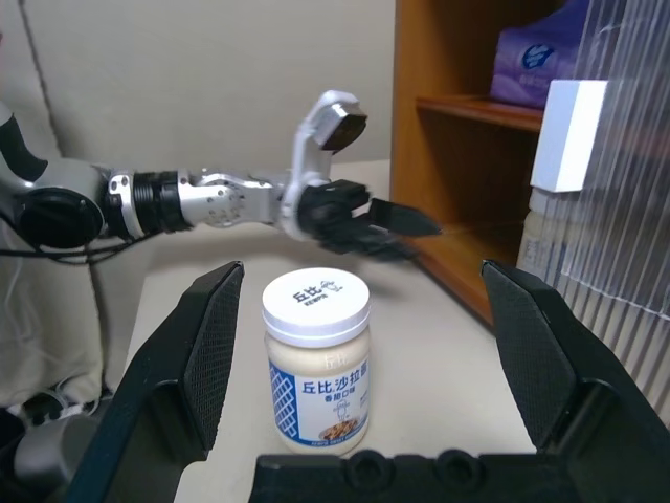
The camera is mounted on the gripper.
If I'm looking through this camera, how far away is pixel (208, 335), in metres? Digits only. 0.079
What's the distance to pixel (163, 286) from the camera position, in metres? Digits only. 0.389
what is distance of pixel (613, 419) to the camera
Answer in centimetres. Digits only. 6.4
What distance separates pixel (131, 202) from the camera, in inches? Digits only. 14.0
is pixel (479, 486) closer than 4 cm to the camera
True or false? False.
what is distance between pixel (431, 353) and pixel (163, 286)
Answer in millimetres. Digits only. 252
